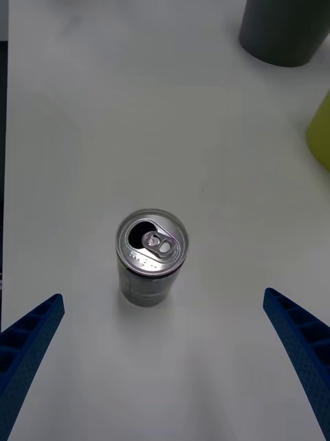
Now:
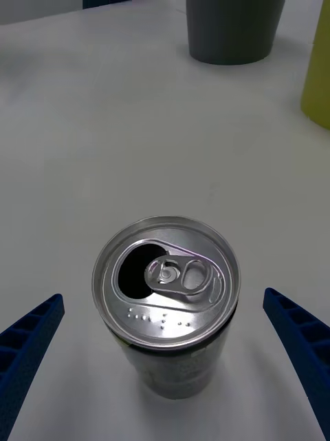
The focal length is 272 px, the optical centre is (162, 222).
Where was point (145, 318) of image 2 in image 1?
[137, 258]
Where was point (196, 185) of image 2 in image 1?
[196, 173]
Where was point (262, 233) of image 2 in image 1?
[228, 225]
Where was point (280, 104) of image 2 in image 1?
[291, 121]
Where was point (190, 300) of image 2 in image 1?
[160, 257]
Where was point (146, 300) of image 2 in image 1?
[139, 250]
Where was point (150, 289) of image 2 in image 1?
[142, 246]
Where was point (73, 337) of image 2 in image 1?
[85, 254]
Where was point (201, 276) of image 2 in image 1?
[169, 247]
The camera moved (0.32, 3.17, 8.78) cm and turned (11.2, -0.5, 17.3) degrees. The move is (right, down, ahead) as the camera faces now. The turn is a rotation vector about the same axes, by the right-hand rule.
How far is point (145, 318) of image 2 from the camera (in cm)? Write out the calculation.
Same point in image 1: (137, 258)
Lens distortion: small
With the camera's turn undone = (137, 258) rotated by (-11.2, 0.5, -17.3) degrees = (159, 319)
Shift in x = 159 − 145 = 14 px
Pixels from centre = 159 − 162 = -3 px
Depth = (focal length × move right − pixels from centre × move ahead) / shift = (272 × 0.32 − (-3) × 8.78) / 14 = (87.04 − (-26.34)) / 14 = 113.38 / 14 = 8.1 cm
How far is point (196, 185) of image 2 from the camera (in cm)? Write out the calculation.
Same point in image 1: (196, 173)
Lens distortion: small
With the camera's turn undone = (196, 173) rotated by (-11.2, 0.5, -17.3) degrees = (190, 218)
Shift in y = 218 − 185 = 33 px
Pixels from centre = 218 − 222 = -4 px
Depth = (focal length × move down − pixels from centre × move ahead) / shift = (272 × 3.17 − (-4) × 8.78) / 33 = (862.24 − (-35.12)) / 33 = 897.36 / 33 = 27.2 cm
